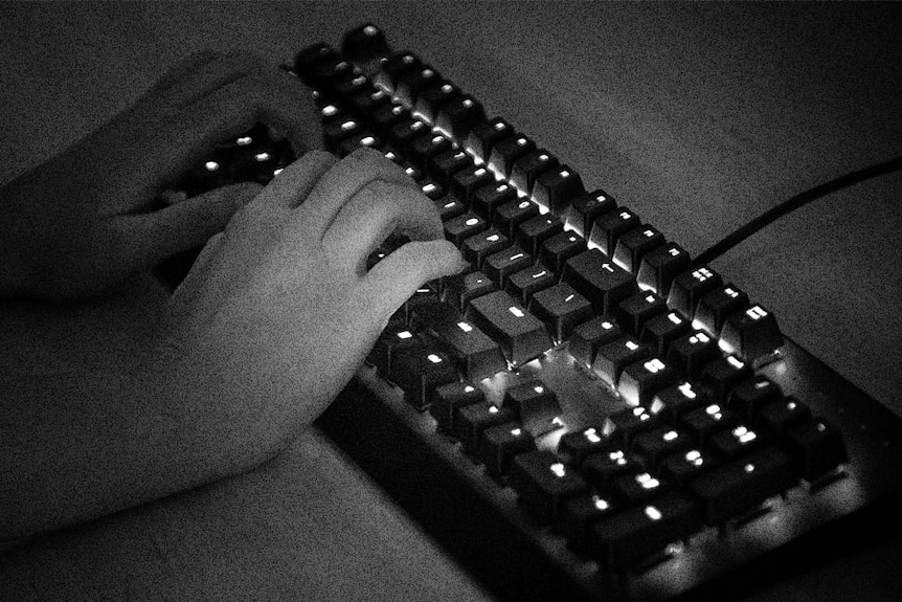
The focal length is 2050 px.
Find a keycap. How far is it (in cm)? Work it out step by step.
Location: (743, 484)
Edge pixels: (703, 502), (791, 462)
Span in the image = sqrt((791 - 703)^2 + (502 - 462)^2) = 97 px
Physical span ≈ 2.9 cm
Distance = focal length * physical span / span in the image = 2050 * 2.9 / 97 = 61.3 cm
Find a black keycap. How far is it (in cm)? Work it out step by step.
Location: (643, 531)
Edge pixels: (590, 552), (697, 508)
Span in the image = sqrt((697 - 590)^2 + (552 - 508)^2) = 116 px
Physical span ≈ 3.4 cm
Distance = focal length * physical span / span in the image = 2050 * 3.4 / 116 = 60.1 cm
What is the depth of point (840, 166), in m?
0.762
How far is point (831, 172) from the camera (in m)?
0.761
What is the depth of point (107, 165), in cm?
73.9
